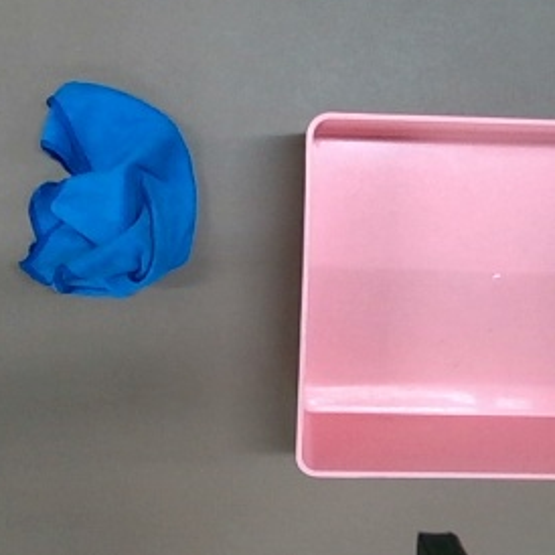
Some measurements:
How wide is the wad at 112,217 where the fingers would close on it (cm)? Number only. 12.0
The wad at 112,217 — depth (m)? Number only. 0.564
